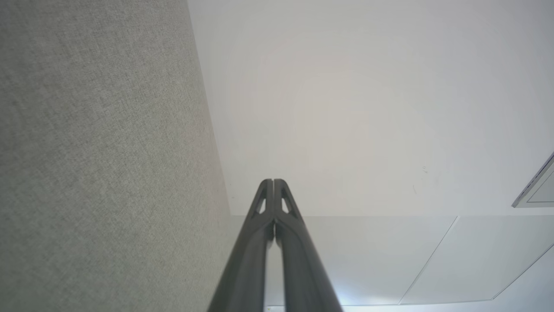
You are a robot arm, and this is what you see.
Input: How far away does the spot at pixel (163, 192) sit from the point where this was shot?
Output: Roughly 24.0 centimetres from the viewpoint.
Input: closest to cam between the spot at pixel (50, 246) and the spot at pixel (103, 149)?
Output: The spot at pixel (50, 246) is the nearer one.
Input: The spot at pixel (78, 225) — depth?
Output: I'd estimate 13.7 centimetres.
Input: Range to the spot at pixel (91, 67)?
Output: Around 14.6 centimetres.
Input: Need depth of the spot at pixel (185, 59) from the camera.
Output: The spot at pixel (185, 59) sits about 31.9 centimetres away.
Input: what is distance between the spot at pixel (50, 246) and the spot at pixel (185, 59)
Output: About 29.2 centimetres, straight-line.
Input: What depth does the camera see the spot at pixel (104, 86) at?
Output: Roughly 15.7 centimetres.
